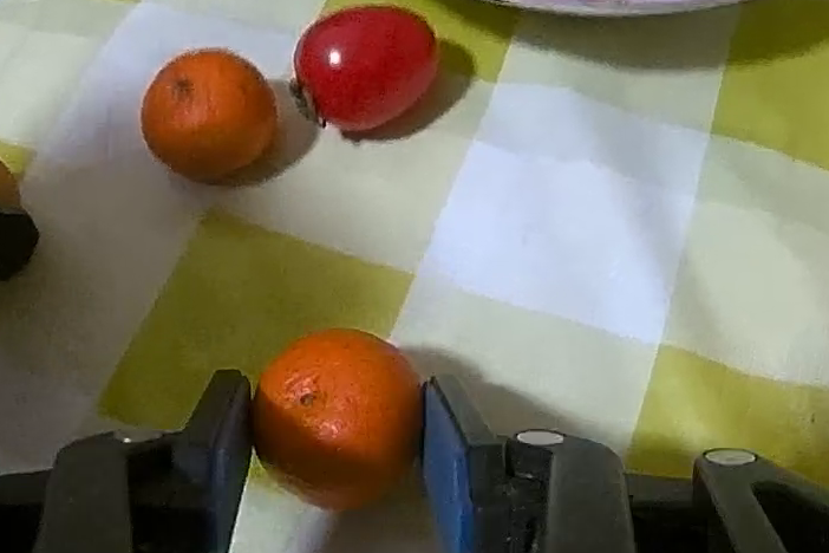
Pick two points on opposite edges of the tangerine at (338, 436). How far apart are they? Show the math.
Physical size ≈ 3.1 cm
Edge pixels: (338, 329), (338, 511)
Size in the image = 511 - 329 = 182 px
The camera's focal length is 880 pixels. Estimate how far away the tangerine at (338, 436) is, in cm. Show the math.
Distance = focal length · physical size / size in the image = 880 · 3.1 / 182 = 15.0 cm
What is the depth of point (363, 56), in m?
0.207
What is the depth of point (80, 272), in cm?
21.9
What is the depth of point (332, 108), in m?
0.211
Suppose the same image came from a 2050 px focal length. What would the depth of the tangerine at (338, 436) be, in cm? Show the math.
Distance = focal length · physical size / size in the image = 2050 · 3.1 / 182 = 34.9 cm
